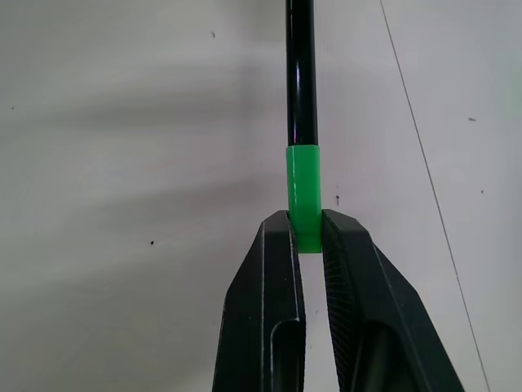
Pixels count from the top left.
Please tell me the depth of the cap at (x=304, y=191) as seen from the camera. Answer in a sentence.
The cap at (x=304, y=191) is at a depth of 9.7 centimetres.

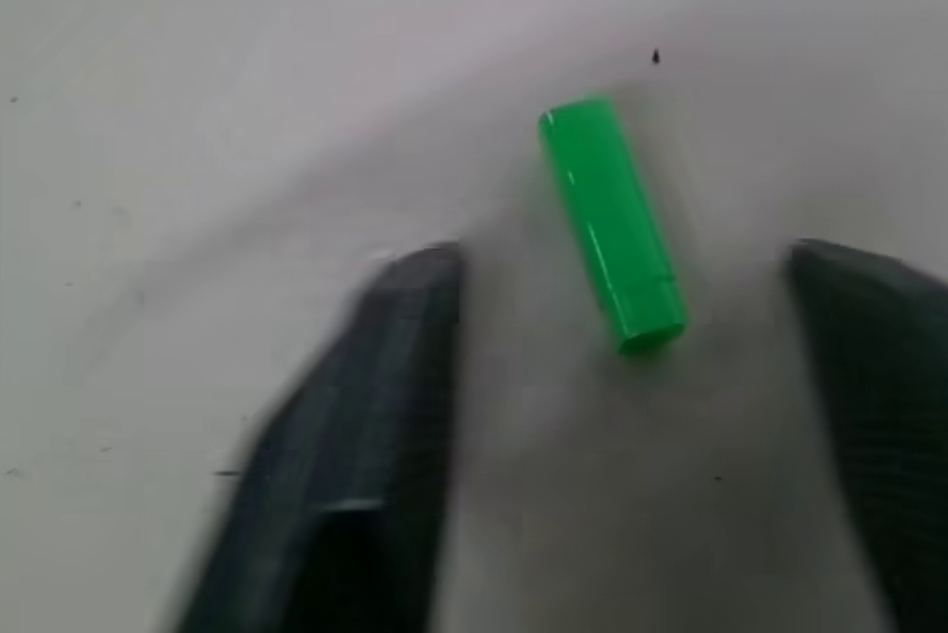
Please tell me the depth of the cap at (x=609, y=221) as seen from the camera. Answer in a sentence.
The cap at (x=609, y=221) is at a depth of 10.1 centimetres.

